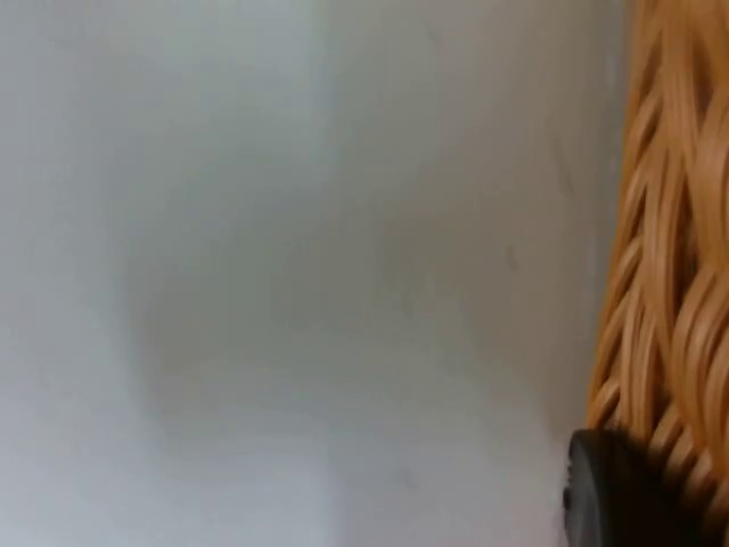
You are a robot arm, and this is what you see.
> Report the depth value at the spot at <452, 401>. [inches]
5.8in
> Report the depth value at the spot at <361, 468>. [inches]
5.7in
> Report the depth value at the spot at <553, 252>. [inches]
5.7in
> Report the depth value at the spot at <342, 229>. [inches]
5.1in
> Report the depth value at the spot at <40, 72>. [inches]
4.3in
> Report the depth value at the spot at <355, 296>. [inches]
5.3in
